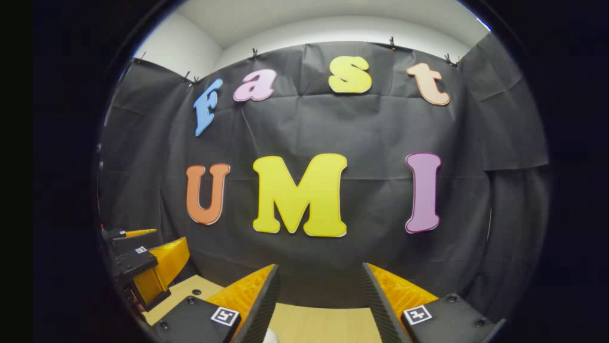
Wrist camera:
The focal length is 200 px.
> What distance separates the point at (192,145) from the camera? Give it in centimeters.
97.5cm
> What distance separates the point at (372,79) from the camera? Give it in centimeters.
78.6cm
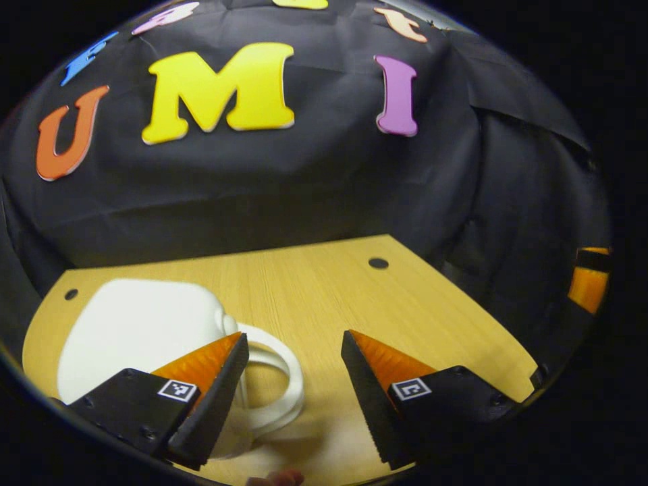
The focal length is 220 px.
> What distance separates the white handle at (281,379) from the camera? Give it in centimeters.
22.8cm
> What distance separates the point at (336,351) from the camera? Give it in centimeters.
28.7cm
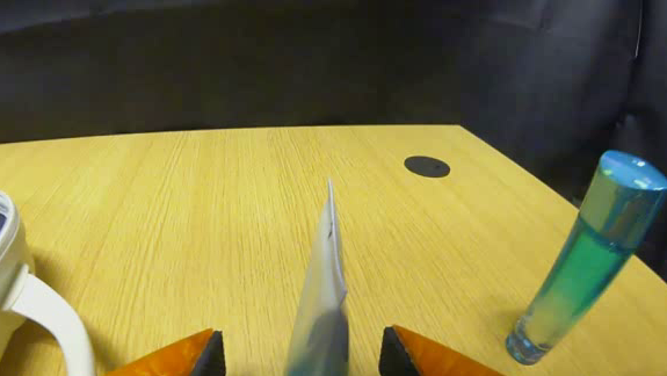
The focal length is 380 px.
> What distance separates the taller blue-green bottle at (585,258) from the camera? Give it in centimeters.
13.4cm
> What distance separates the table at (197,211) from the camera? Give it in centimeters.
29.7cm
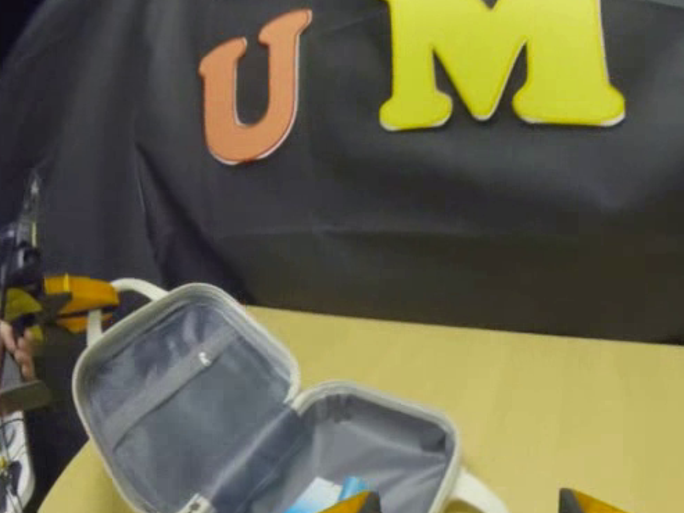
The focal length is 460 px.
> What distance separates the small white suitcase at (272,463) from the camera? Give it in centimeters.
42.2cm
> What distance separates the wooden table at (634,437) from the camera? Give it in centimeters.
38.9cm
